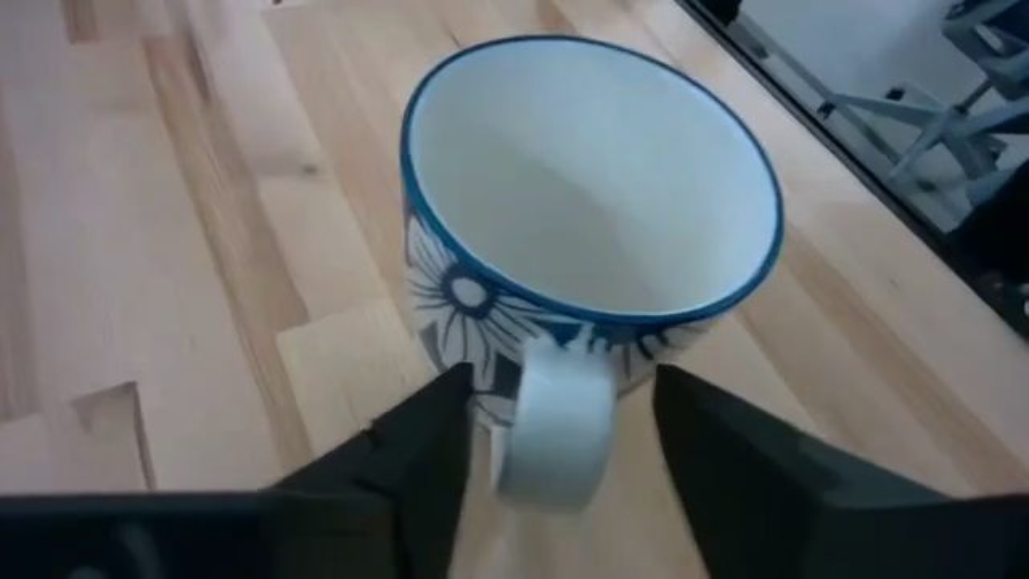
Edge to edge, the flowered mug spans 6.8 centimeters.
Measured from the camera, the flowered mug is 13.6 centimeters away.
